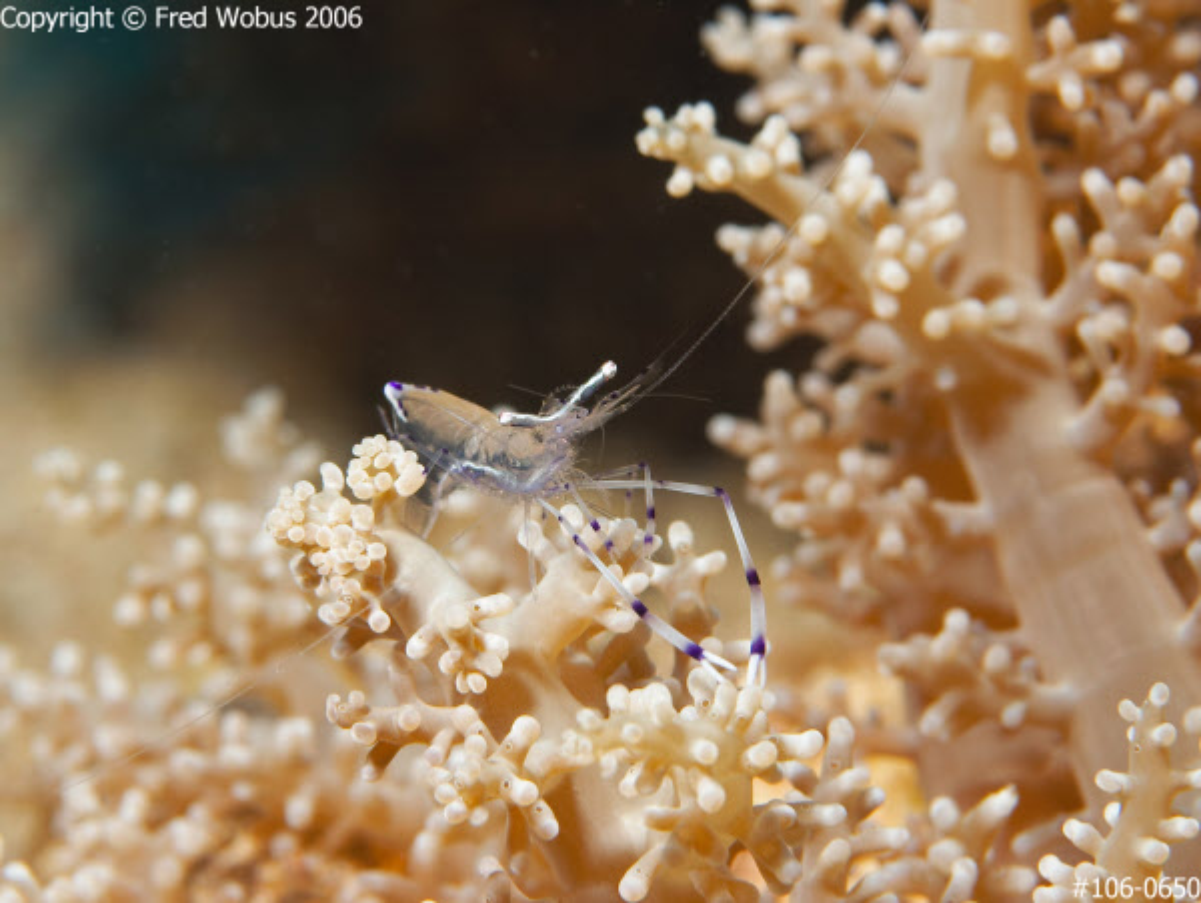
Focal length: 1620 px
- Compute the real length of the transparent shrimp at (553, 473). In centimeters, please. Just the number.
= 2.7
